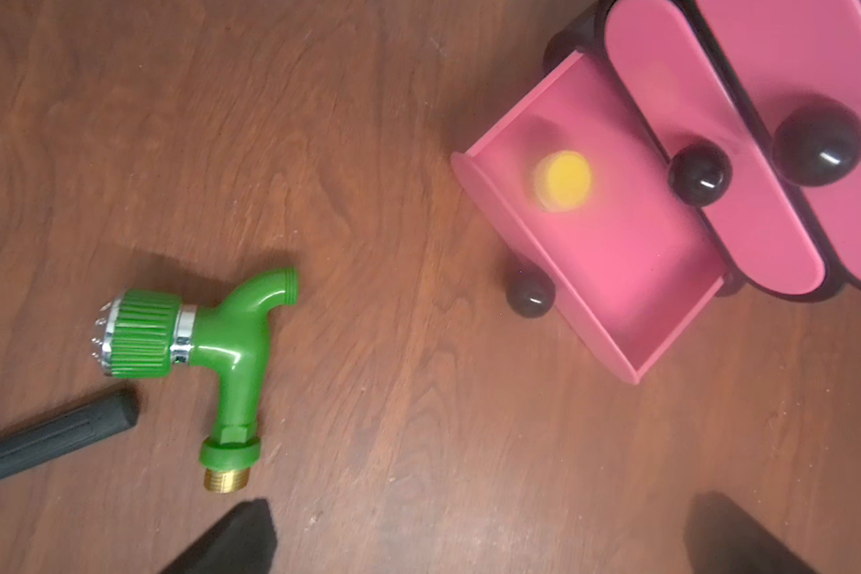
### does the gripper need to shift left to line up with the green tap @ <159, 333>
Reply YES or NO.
YES

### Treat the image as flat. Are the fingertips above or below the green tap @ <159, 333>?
below

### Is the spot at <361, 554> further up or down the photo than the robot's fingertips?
down

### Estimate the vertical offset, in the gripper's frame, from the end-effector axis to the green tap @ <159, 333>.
down: 3.3 centimetres

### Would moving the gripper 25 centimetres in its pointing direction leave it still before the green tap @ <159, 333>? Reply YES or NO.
NO

